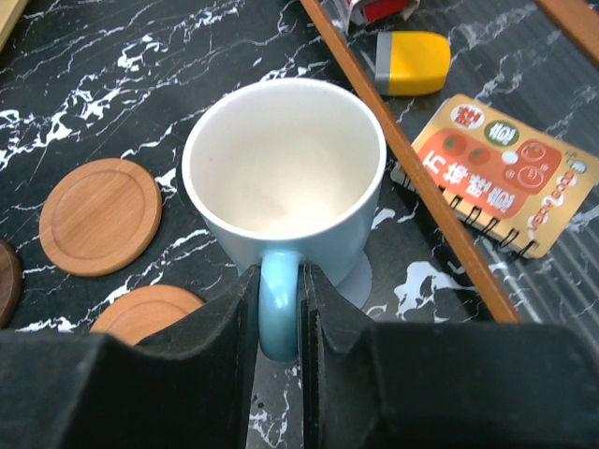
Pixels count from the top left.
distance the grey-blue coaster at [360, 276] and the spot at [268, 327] Around 123 millimeters.
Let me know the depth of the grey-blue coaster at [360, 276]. Around 234 millimeters.
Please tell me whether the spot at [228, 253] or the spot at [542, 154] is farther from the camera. The spot at [542, 154].
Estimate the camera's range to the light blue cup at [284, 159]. Around 193 millimeters.
